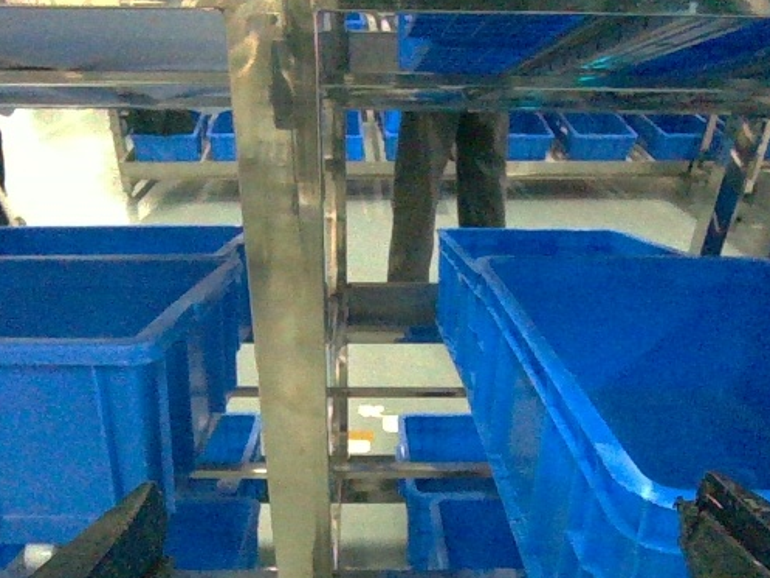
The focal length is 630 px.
- L/R of the blue tray at (36, 388) w.r.t. gripper: Left
- the blue tray at (36, 388) distance from lens: 17.5 inches
